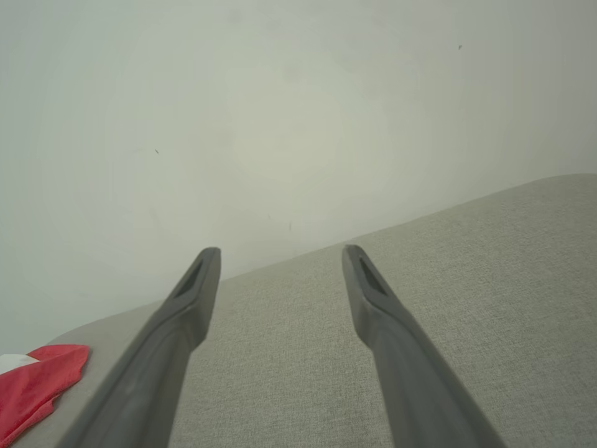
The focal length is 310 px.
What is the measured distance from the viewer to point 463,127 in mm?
559

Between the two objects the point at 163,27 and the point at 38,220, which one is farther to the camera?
the point at 38,220

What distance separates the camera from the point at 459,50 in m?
0.52

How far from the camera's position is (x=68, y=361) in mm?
429

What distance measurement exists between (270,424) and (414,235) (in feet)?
1.00

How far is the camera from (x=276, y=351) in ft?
1.02

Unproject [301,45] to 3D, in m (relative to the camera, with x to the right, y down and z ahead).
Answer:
(0.004, -0.301, 0.535)

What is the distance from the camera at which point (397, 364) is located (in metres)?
0.07

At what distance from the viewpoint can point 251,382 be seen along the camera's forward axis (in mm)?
284

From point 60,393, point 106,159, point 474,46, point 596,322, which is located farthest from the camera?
point 106,159

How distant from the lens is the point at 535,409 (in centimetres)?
18.7

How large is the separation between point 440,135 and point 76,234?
2.692 feet

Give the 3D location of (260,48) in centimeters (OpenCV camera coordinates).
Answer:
(-6.6, -30.0, 54.0)

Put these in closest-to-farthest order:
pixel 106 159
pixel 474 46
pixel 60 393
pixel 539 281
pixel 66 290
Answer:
pixel 539 281, pixel 60 393, pixel 474 46, pixel 106 159, pixel 66 290

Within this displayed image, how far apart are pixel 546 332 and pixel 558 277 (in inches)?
2.71

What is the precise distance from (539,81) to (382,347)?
2.129 ft

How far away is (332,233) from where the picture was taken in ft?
2.14

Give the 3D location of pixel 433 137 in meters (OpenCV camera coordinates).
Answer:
(0.245, -0.157, 0.569)

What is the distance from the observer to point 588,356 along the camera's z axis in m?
0.20

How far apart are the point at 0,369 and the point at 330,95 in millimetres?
714

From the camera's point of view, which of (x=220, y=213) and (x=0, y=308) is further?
(x=0, y=308)

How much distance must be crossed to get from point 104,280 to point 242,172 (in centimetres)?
47.0

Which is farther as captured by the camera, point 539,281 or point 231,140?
point 231,140
